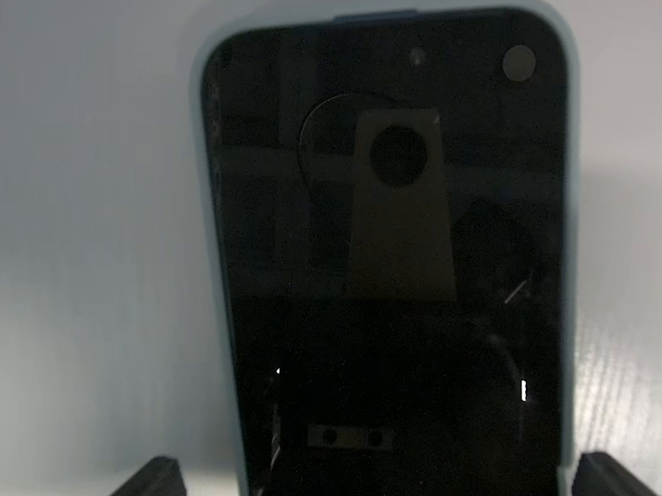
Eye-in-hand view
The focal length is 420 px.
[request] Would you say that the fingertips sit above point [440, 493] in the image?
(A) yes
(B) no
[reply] (A)
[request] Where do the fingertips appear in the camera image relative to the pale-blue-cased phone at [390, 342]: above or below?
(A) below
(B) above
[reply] (A)
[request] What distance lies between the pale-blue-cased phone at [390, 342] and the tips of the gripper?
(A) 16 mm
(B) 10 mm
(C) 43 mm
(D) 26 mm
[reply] (D)
